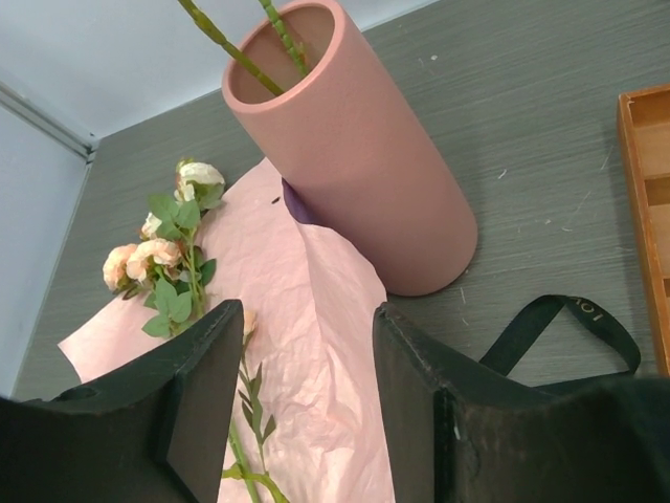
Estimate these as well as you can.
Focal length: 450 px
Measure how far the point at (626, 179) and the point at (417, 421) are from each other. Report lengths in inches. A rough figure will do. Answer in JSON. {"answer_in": 16}
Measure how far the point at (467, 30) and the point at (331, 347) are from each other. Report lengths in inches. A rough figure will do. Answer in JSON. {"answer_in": 17}
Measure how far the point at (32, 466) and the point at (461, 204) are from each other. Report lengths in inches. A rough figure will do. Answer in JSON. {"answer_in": 16}
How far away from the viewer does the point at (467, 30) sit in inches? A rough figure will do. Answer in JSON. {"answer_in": 23}
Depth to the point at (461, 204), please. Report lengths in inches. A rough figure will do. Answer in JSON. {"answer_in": 16}
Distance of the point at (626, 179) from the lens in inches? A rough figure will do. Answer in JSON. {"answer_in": 16}
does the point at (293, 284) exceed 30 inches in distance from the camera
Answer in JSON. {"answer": false}
